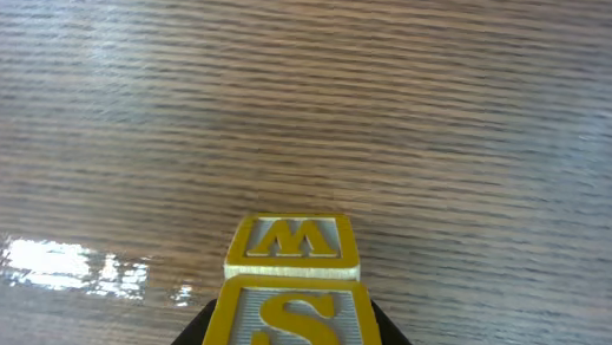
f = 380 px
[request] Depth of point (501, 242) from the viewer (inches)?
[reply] 4.4in.
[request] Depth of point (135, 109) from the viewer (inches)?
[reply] 4.1in.
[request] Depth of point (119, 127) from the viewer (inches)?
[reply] 4.1in.
